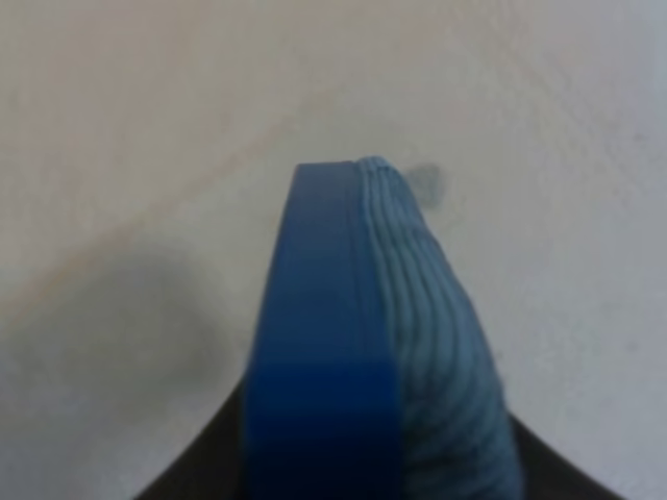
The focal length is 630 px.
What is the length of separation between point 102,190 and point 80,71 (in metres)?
0.045

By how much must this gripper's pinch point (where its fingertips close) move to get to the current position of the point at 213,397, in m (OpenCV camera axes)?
(-0.046, 0.022, 0.097)

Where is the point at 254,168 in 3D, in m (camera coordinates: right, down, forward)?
(-0.031, -0.031, 0.237)

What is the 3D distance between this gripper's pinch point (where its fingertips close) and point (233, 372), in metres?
0.108

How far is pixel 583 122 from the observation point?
268mm

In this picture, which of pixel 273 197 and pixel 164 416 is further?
pixel 273 197

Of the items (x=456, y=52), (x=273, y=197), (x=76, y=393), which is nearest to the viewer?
(x=76, y=393)

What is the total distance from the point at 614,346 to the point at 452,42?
138 mm

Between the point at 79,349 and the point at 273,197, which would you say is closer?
the point at 79,349

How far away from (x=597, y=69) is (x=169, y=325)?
0.206 metres

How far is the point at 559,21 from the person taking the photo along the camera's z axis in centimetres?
27.7

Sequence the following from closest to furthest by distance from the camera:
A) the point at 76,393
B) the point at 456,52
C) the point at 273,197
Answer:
the point at 76,393, the point at 273,197, the point at 456,52

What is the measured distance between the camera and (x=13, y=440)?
0.665 feet

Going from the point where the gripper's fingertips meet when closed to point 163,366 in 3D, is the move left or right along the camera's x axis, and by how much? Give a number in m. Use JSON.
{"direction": "left", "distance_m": 0.062}

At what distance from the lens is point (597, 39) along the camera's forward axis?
0.915 feet

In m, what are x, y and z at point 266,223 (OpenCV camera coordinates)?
(-0.026, -0.010, 0.233)

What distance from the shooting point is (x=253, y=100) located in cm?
24.2

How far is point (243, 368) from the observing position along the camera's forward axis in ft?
0.725

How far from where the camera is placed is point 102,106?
230 mm

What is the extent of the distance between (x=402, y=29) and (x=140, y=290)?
0.147 meters

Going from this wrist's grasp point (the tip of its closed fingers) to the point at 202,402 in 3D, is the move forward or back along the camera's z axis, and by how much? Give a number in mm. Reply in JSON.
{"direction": "forward", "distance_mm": 96}

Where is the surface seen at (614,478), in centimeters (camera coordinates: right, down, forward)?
(10.3, 8.5, 23.8)

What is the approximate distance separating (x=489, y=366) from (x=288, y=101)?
12.4 centimetres

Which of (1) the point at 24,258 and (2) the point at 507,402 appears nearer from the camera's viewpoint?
(1) the point at 24,258

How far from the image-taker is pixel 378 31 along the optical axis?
0.259 m

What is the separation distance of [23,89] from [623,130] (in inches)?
9.29

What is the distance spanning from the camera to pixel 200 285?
0.734ft
